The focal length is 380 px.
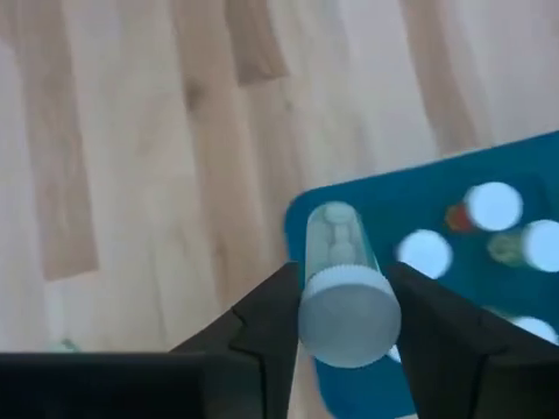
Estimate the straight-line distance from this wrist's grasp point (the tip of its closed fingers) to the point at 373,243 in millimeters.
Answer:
169

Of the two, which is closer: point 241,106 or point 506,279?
point 506,279

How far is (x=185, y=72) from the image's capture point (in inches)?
12.26

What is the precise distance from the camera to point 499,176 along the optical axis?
0.673ft

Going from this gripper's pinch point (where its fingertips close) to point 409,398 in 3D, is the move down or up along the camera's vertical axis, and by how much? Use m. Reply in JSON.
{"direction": "down", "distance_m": 0.081}

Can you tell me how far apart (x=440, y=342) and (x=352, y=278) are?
2.4 centimetres

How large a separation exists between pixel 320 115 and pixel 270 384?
0.245m

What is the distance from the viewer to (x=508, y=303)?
0.246m

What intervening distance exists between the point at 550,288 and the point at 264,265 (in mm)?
197

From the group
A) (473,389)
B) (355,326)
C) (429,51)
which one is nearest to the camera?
(473,389)

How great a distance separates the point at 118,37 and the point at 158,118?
0.082 m

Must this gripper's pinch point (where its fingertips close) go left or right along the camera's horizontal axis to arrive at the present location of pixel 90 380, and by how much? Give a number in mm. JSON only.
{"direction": "left", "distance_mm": 37}

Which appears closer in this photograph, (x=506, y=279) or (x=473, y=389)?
(x=473, y=389)

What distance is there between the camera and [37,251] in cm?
30.8

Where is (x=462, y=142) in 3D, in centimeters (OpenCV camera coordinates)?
(13.2, -4.8, 26.5)

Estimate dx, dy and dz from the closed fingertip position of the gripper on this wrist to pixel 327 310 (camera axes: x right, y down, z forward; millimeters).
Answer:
(-8, 4, -20)

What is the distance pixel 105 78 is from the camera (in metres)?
0.323

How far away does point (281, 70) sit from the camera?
298 millimetres

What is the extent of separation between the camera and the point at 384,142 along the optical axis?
10.81 inches

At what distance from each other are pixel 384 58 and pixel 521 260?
17.3 cm

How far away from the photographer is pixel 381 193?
8.29 inches

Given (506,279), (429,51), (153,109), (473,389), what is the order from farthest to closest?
(153,109), (429,51), (506,279), (473,389)

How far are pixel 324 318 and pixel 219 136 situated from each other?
0.232m

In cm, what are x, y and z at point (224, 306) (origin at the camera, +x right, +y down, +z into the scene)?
(-3.9, 7.0, 27.9)

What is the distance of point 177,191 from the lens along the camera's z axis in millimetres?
296

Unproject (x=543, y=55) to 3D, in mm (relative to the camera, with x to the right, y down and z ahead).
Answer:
(193, -113, 264)
